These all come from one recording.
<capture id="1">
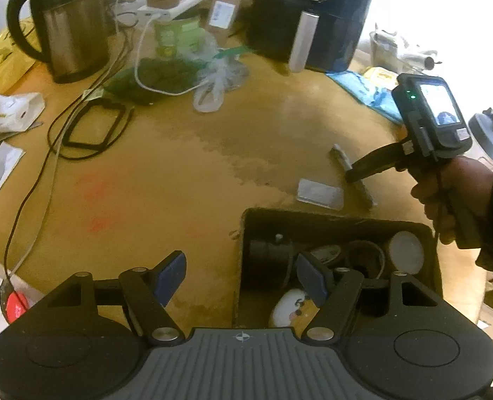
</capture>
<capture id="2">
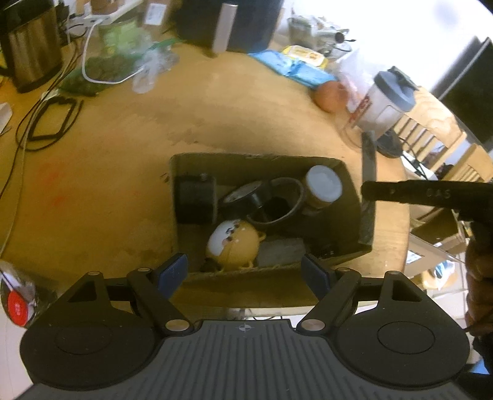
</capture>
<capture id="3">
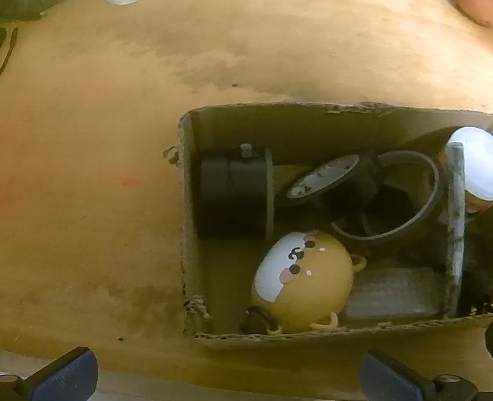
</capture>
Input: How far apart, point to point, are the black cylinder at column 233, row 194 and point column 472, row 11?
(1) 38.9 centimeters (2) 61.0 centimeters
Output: (1)
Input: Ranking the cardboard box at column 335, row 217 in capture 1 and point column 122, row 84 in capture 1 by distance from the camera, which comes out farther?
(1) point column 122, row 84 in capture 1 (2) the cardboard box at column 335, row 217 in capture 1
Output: (1)
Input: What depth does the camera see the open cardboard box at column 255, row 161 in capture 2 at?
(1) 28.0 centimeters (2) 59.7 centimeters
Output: (1)
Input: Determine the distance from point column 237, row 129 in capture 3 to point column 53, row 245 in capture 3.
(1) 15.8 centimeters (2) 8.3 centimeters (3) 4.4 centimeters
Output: (1)
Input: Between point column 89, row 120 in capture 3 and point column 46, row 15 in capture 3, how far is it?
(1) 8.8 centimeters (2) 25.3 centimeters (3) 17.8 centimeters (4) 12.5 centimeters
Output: (3)
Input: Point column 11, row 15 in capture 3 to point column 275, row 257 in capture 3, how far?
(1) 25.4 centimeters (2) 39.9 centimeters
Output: (2)
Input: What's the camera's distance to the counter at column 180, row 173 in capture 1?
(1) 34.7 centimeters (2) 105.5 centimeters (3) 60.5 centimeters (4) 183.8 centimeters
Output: (1)
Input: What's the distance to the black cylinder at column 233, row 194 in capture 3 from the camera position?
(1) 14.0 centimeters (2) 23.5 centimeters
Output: (2)
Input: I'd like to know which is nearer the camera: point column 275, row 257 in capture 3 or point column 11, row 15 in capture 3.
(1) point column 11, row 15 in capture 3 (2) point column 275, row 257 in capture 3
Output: (2)
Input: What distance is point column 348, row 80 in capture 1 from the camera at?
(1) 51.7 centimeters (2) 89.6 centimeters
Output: (1)
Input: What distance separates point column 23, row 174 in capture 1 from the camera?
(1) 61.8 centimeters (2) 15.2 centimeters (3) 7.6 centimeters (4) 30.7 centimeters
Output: (4)
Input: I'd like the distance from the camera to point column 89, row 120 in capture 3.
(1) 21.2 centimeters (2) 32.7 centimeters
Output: (2)
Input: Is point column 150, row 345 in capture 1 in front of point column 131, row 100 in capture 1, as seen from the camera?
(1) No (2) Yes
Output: (2)
